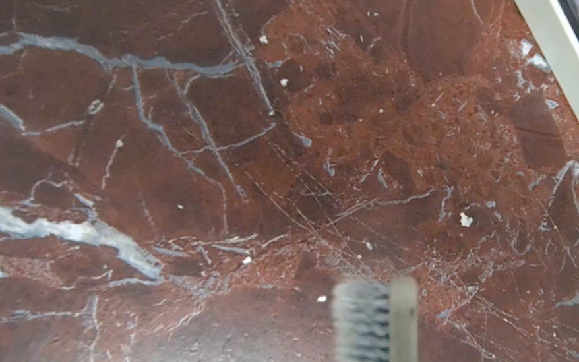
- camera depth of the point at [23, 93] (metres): 0.166
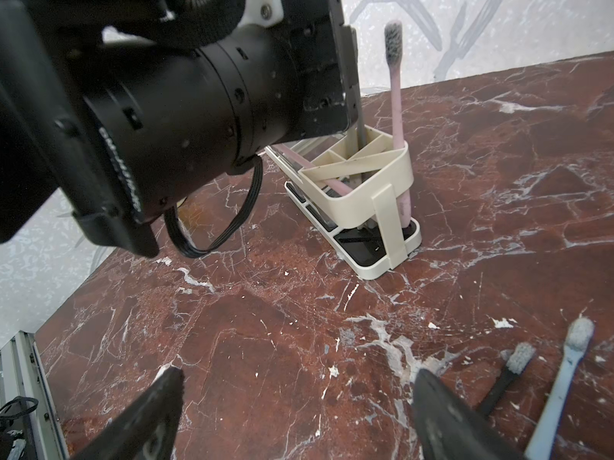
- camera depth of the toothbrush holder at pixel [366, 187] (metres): 0.209
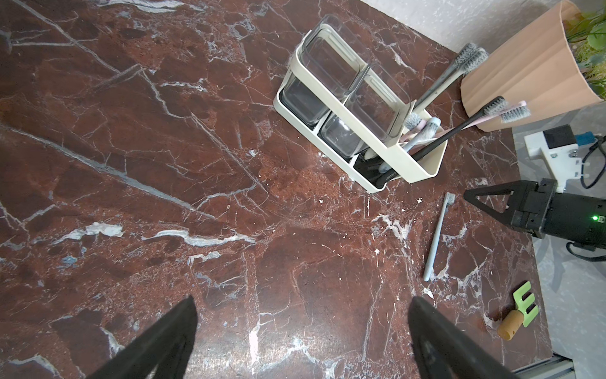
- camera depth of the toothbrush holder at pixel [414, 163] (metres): 0.268
